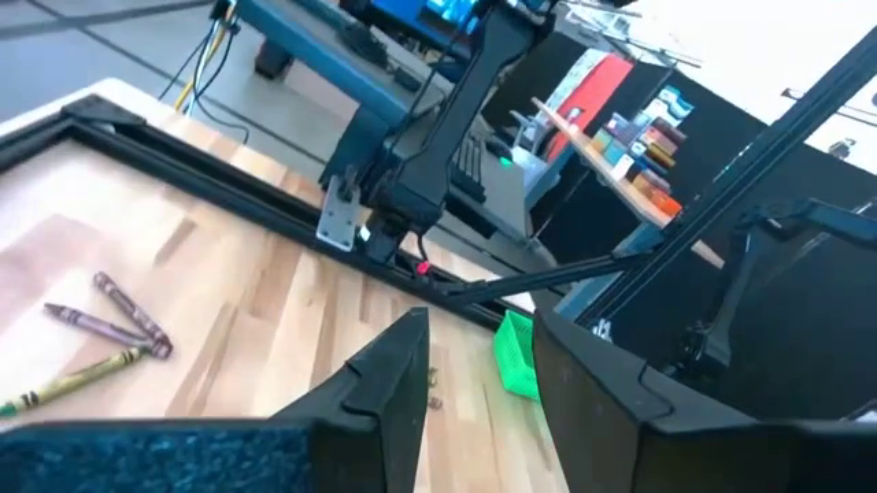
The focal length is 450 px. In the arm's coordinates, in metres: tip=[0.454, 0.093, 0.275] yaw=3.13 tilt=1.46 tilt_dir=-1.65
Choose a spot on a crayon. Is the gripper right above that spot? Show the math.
Crayon: at (65, 314)
Spot straight below the gripper: below the picture
Offset right in the picture ≈ -0.185 m
Offset up in the picture ≈ 0.186 m
Picture right, in the arm's axes = (cos(yaw), sin(yaw)) = (cos(3.13), sin(3.13)) = (-1.000, 0.012)
Picture up, in the arm's axes = (-sin(yaw), cos(yaw)) = (-0.012, -1.000)
Move = offset right × picture right + offset up × picture up = -0.185 × (-1.000, 0.012) + 0.186 × (-0.012, -1.000) = (0.183, -0.188) m
New position = tip + move = (0.454, 0.093) + (0.183, -0.188) = (0.637, -0.095) m
Length of the move = √(0.183² + (-0.188)²) = 0.262 m
Lined up (within 0.02 m)? 0.262 ≥ 0.02, so no
